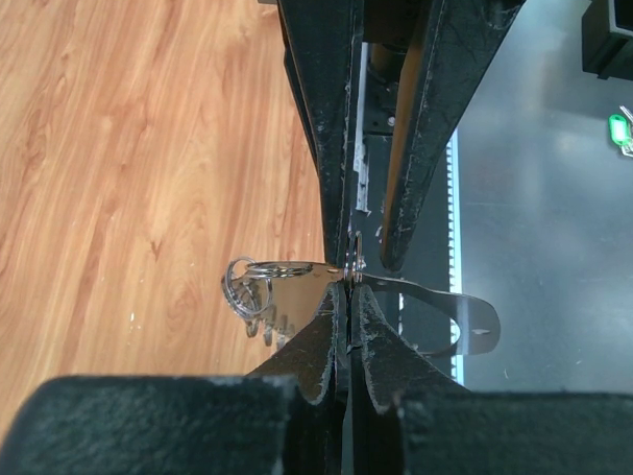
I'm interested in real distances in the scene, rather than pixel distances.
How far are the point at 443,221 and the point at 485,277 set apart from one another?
7.8cm

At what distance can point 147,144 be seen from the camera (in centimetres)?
55.0

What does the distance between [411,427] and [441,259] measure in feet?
1.575

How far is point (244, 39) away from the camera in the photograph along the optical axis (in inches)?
23.93

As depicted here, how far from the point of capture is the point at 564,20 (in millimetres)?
626

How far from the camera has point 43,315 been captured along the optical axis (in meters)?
0.478

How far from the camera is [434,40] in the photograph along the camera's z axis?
100 mm

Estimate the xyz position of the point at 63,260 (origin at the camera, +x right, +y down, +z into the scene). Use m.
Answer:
(-0.268, 0.024, 0.499)

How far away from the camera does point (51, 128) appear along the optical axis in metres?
0.557

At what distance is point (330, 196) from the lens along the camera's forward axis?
123mm

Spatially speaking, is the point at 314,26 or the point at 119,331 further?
the point at 119,331

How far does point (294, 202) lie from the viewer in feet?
1.717

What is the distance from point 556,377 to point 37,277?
0.554 meters

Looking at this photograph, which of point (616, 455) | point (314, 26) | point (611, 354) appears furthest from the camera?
point (611, 354)

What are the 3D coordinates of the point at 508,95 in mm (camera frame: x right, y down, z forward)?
(254, -188, 577)

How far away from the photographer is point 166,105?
0.569 m

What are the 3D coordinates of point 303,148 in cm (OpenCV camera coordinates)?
(-1.4, -10.7, 54.9)

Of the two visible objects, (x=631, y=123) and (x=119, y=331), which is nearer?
(x=119, y=331)

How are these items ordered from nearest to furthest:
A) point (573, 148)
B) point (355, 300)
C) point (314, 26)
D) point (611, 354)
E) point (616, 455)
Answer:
point (616, 455) < point (314, 26) < point (355, 300) < point (611, 354) < point (573, 148)

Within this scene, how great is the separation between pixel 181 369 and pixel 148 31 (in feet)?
1.435

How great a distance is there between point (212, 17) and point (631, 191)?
23.26 inches

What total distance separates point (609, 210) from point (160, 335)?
0.533 meters

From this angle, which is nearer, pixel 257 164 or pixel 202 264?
pixel 202 264
